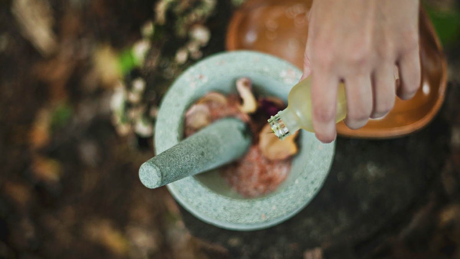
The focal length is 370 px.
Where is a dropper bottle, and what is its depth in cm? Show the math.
Pixel: (302, 110)
Edges: (270, 125), (344, 89)
Size in the image = sqrt((344 - 270)^2 + (125 - 89)^2) = 82 px
True size ≈ 5.5 cm
Distance = focal length * true size / size in the image = 370 * 5.5 / 82 = 24.8 cm
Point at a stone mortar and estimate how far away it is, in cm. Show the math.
Pixel: (211, 183)
Edges: (207, 57), (270, 225)
Size in the image = sqrt((270 - 207)^2 + (225 - 57)^2) = 179 px
True size ≈ 15.2 cm
Distance = focal length * true size / size in the image = 370 * 15.2 / 179 = 31.4 cm
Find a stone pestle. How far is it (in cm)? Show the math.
Pixel: (197, 153)
Edges: (140, 179), (248, 129)
Size in the image = sqrt((248 - 140)^2 + (179 - 129)^2) = 119 px
True size ≈ 9.0 cm
Distance = focal length * true size / size in the image = 370 * 9.0 / 119 = 28.0 cm
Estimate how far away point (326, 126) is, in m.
0.226
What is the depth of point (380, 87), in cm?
22.7
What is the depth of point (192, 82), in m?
0.324
